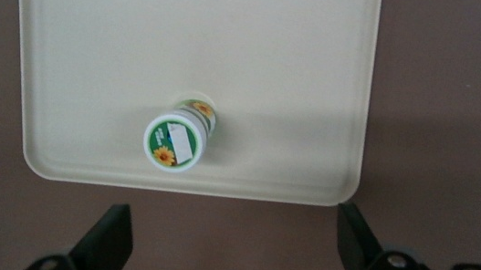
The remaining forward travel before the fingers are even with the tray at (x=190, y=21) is 237 millimeters.
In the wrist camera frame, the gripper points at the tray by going up.
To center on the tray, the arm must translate left.
